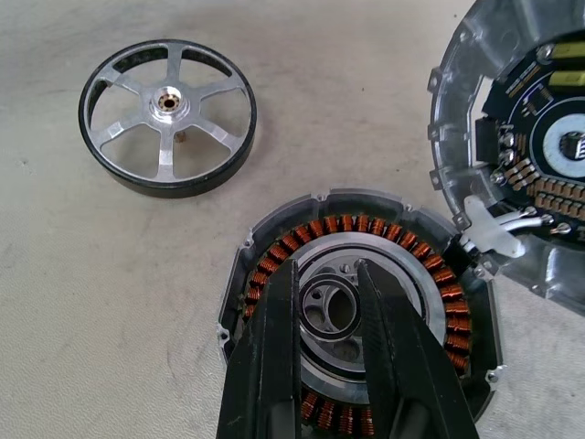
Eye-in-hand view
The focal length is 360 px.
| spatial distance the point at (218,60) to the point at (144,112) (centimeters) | 4.3 |
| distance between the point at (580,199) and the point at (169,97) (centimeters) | 14.3 |
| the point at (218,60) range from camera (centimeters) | 16.5 |
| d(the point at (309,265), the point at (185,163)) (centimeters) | 8.6 |
